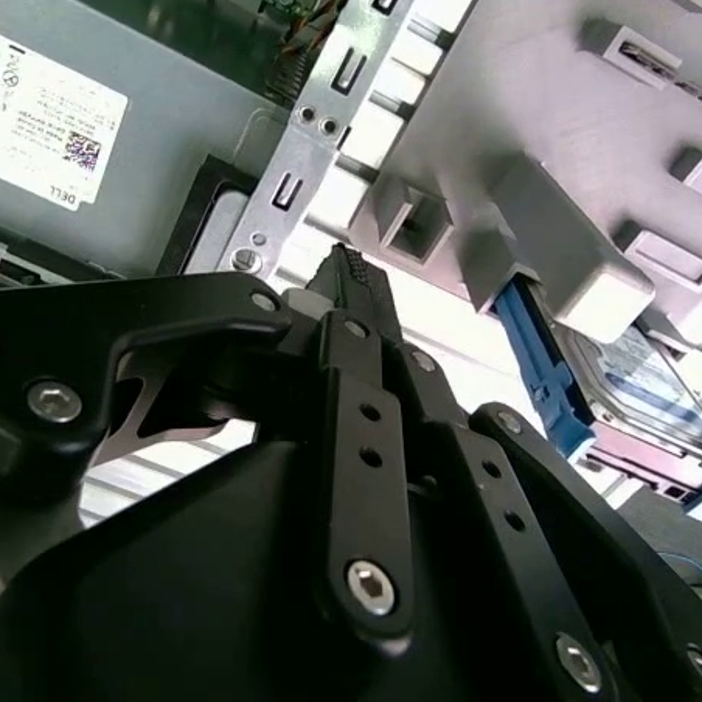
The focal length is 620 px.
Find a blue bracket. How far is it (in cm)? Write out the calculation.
Pixel: (547, 376)
Endpoints: (522, 380), (564, 363)
Apparent size = √((564 - 522)² + (380 - 363)²) = 45 px
Actual size ≈ 2.1 cm
Depth = focal length × actual size / apparent size = 620 × 2.1 / 45 = 28.9 cm
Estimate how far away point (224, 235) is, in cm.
19.0
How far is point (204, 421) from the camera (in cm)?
10.9
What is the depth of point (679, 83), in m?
0.296
